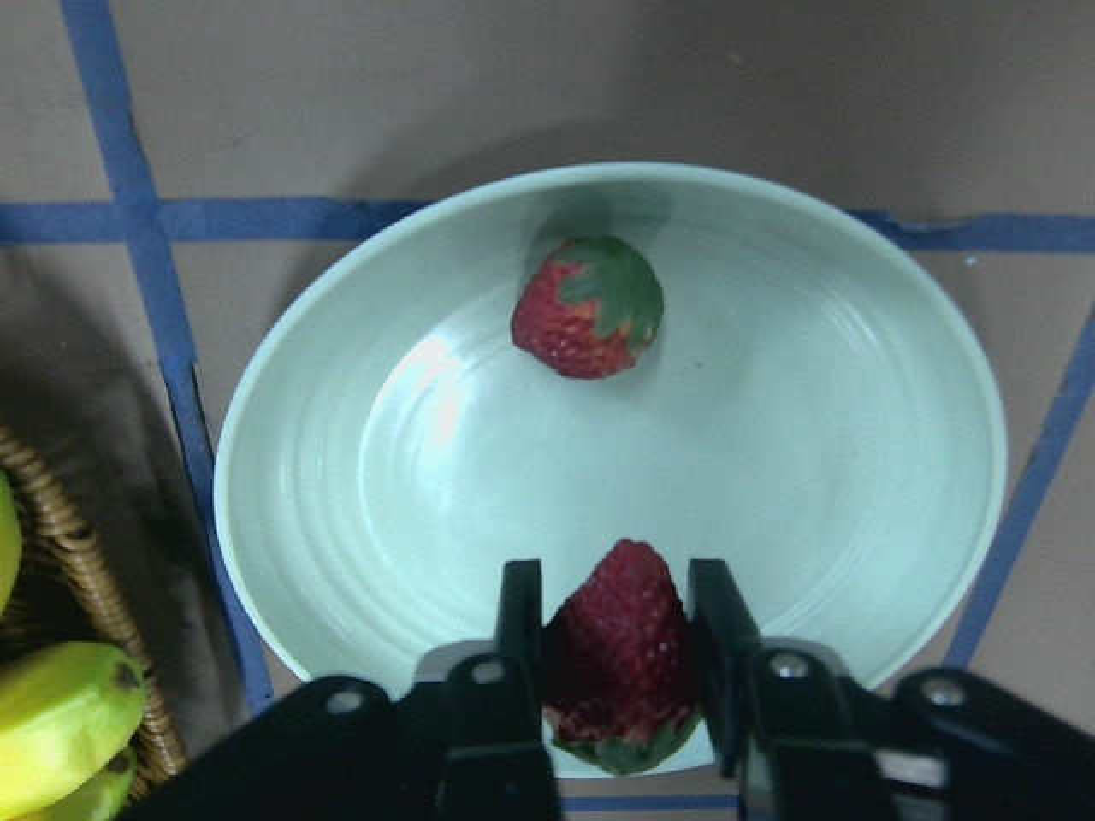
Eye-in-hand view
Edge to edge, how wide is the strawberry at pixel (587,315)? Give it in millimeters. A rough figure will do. The width across the strawberry at pixel (587,315) works out to 28 millimetres.
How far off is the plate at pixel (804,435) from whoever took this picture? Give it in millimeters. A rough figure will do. Seen from the camera, the plate at pixel (804,435) lies at a depth of 211 millimetres.
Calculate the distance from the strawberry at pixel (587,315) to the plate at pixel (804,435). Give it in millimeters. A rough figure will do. Going straight from the strawberry at pixel (587,315) to the plate at pixel (804,435) covers 81 millimetres.
